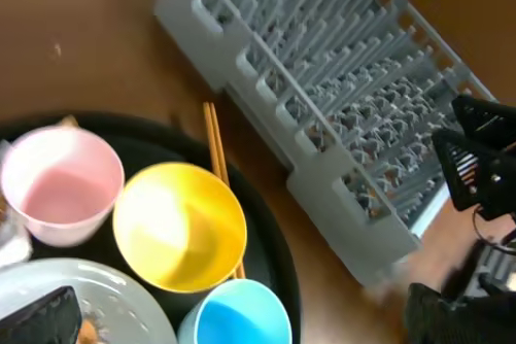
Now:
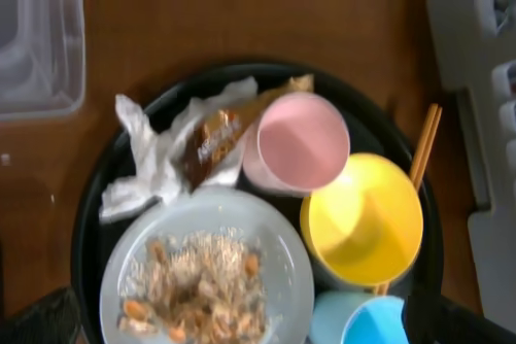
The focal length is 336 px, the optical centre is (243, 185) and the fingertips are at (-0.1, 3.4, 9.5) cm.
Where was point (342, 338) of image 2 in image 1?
[195, 340]
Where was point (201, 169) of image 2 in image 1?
out of view
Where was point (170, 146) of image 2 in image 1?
out of view
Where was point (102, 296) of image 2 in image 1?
out of view
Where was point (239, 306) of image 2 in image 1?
out of view
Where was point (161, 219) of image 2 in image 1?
out of view
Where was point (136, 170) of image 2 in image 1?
out of view
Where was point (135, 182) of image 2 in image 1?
out of view
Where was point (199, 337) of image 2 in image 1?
out of view
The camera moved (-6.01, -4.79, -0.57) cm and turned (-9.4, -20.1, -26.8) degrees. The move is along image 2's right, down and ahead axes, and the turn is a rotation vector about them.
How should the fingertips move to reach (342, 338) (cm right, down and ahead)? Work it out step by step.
In image 1: (195, 340)
Lens distortion: small
Corrected for the turn = (195, 340) rotated by (9.4, 20.1, 26.8) degrees = (261, 268)
Parallax in x = 261 - 342 = -81 px
Pixels from centre = 261 - 243 = 18 px
Depth = (focal length * move right - pixels from centre * move ahead) / parallax = (336 * (-6.01) - 18 * (-0.57)) / (-81) = (-2019.36 - (-10.26)) / (-81) = -2009.1 / (-81) = 24.8 cm
Right of the camera = (x - centre x) * depth / focal length = (342 - 243) * 24.8 / 336 = 7.3 cm
Down from the camera = (y - centre y) * depth / focal length = (338 - 185) * 24.8 / 336 = 11.3 cm
Offset = (right, down, depth) - fingertips = (7.3, 11.3, 24.8) - (-0.1, 3.4, 9.5) = (7.4, 7.9, 15.3) cm
Would closing now pinch that exact spot? no
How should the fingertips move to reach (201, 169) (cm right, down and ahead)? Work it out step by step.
In image 1: out of view, so can't triangulate
Depth by eye ≈ 27.8 cm
Right of the camera = (x - centre x) * depth / focal length = (201 - 243) * 27.8 / 336 = -3.5 cm
Down from the camera = (y - centre y) * depth / focal length = (169 - 185) * 27.8 / 336 = -1.3 cm
Offset = (right, down, depth) - fingertips = (-3.5, -1.3, 27.8) - (-0.1, 3.4, 9.5) = (-3.4, -4.7, 18.3) cm
Would closing now pinch that exact spot? no
